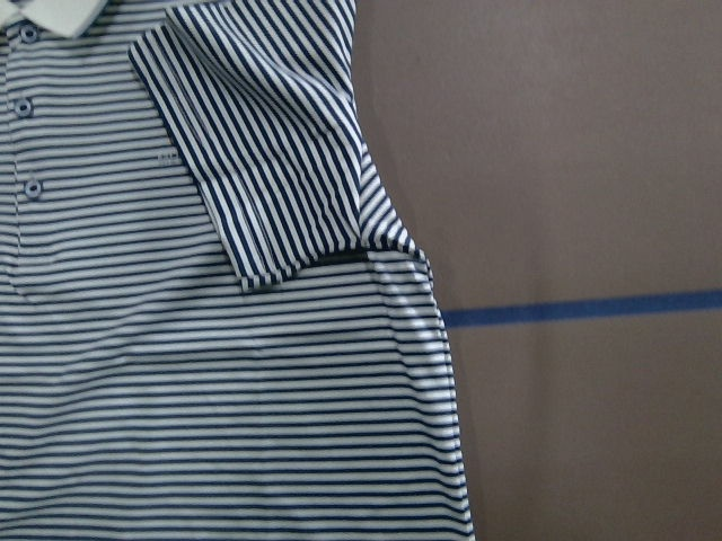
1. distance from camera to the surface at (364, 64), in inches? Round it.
12 in, roughly.
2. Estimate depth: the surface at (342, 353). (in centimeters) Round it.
Roughly 28 cm from the viewpoint.
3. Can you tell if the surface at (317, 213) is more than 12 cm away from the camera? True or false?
true
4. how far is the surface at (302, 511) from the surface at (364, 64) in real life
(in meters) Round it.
roughly 0.25 m
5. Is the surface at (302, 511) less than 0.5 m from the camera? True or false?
true
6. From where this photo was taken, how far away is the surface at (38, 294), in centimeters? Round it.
Somewhere near 30 cm.
